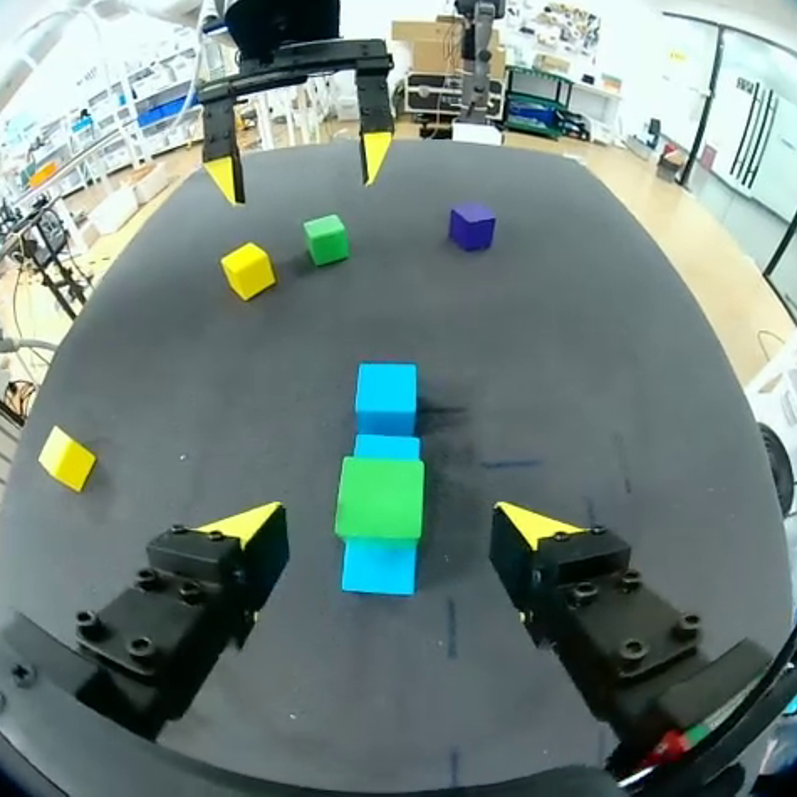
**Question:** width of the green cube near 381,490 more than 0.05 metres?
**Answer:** No.

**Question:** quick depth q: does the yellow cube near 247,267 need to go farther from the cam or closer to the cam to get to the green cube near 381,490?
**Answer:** Closer.

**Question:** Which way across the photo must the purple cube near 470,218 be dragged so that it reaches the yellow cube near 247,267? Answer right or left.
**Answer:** Left.

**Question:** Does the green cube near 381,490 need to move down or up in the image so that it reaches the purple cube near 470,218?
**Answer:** Up.

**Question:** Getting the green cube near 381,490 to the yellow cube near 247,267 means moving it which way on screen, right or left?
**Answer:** Left.

